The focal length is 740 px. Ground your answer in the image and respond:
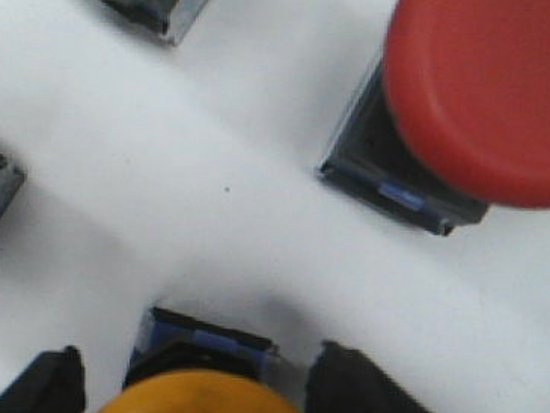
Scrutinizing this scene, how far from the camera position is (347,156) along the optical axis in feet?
0.453

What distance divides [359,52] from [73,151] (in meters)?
0.070

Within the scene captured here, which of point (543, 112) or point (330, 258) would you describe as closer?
point (543, 112)

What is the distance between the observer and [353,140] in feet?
0.446

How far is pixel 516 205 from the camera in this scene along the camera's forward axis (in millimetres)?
101

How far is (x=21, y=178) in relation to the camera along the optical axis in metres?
0.165

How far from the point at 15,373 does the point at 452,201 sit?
0.104 metres

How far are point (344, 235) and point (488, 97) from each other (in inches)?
3.06

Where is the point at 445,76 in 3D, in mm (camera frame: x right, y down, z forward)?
(21, -16, 97)

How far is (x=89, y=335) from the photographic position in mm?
167

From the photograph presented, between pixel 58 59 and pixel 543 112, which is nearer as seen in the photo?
pixel 543 112

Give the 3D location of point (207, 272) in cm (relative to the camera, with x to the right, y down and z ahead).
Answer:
(-1.6, 1.5, 16.9)

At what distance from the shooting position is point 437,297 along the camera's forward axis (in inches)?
6.78

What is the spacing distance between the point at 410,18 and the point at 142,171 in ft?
0.285

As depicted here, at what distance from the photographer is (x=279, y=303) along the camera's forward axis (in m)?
0.170

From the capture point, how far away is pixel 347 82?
17.3 centimetres

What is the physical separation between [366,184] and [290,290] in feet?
0.109

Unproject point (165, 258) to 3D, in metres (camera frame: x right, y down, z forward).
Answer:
(-0.025, 0.012, 0.169)

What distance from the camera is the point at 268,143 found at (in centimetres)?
17.1

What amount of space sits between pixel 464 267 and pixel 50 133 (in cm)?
10.0

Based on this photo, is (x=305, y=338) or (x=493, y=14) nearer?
(x=493, y=14)
